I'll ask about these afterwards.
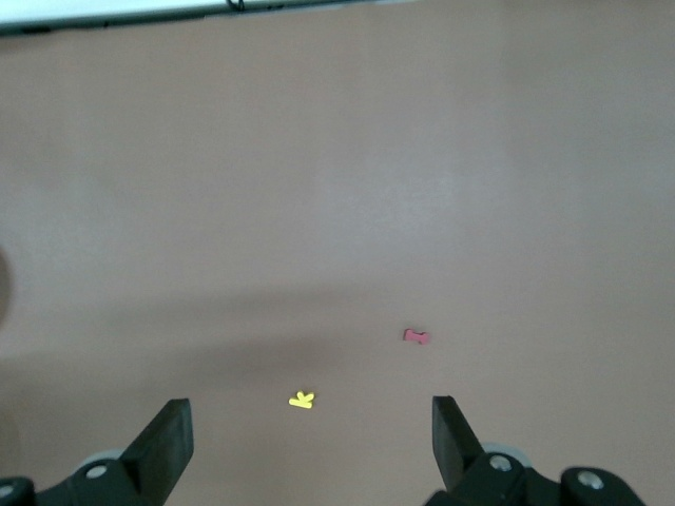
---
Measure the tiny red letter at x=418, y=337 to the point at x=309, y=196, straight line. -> 253 millimeters
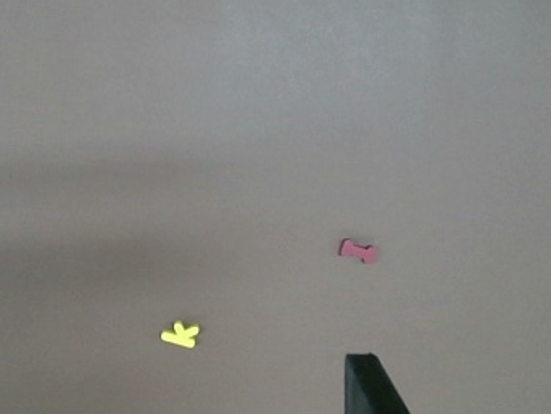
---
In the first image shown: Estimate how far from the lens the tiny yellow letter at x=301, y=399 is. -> 589 millimeters
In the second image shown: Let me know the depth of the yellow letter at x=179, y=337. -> 619 millimeters
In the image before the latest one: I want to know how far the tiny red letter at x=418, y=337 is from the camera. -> 580 millimeters
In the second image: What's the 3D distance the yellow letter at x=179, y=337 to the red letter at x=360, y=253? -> 193 millimeters
